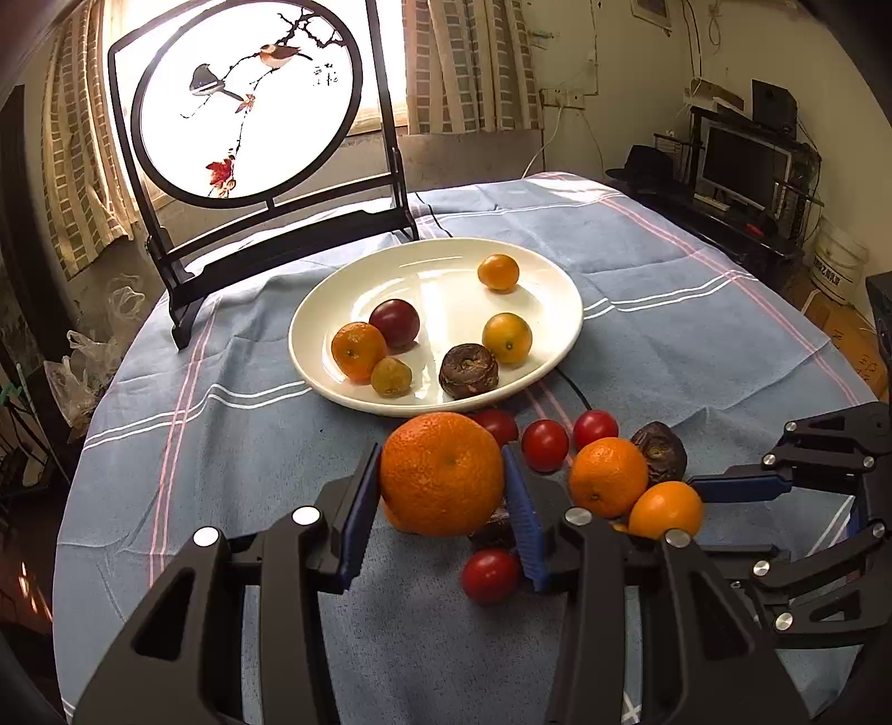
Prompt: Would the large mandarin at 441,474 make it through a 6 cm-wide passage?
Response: yes

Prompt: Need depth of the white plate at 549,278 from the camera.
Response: around 31.0 cm

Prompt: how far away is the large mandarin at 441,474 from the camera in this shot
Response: around 9.9 cm

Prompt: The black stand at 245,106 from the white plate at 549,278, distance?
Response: around 40.7 cm

